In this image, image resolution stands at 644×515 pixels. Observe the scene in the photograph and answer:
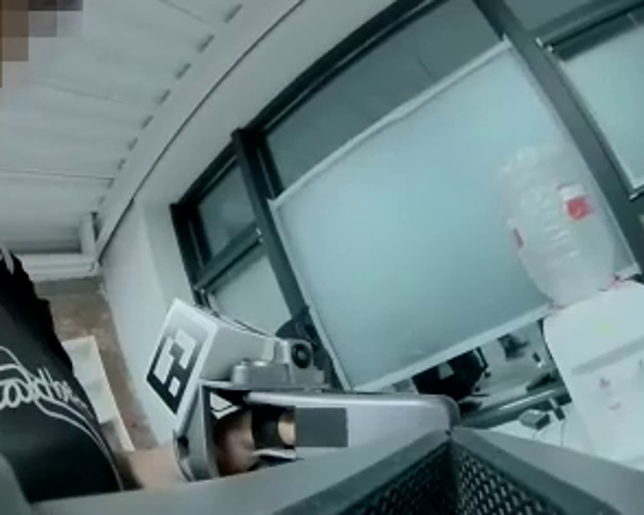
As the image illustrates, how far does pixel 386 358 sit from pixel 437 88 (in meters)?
1.448

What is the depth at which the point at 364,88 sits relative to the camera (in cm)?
184.8

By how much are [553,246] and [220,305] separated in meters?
2.417

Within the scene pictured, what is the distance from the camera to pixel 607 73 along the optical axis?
95.7 cm

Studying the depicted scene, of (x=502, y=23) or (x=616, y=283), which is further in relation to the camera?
(x=502, y=23)

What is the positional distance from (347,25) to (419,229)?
1.263 m

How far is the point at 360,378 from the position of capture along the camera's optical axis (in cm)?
185.9

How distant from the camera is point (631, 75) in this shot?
887mm

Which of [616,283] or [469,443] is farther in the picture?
[616,283]

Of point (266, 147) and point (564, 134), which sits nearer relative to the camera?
point (564, 134)

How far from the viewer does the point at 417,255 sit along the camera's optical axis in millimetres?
1590

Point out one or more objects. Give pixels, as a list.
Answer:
- window [410,204]
- water dispenser [631,369]

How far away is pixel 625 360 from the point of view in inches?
21.91

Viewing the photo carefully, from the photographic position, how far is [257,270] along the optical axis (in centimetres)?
235.4

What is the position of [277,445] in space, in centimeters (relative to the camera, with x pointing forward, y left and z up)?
(18.4, 3.1, -10.7)

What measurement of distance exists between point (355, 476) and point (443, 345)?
160.9cm

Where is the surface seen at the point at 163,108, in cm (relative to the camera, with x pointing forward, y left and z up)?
(224.9, 113.6, 99.0)

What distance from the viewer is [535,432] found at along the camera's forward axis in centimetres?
100.3
